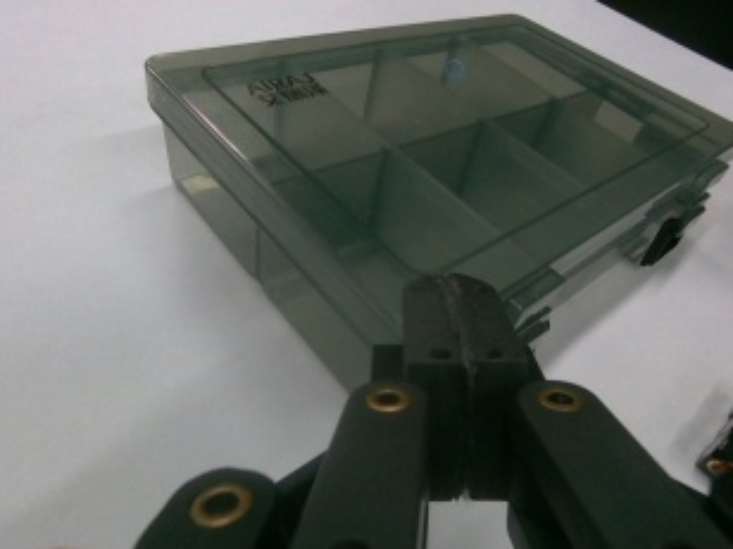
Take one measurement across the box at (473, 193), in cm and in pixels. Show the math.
Real span ≈ 20.6 cm
Edges: (212, 225), (728, 163)
Span in the image = √((728 - 212)² + (225 - 163)²) = 520 px
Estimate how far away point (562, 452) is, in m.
0.06
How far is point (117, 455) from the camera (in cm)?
12.5
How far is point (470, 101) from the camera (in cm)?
21.3
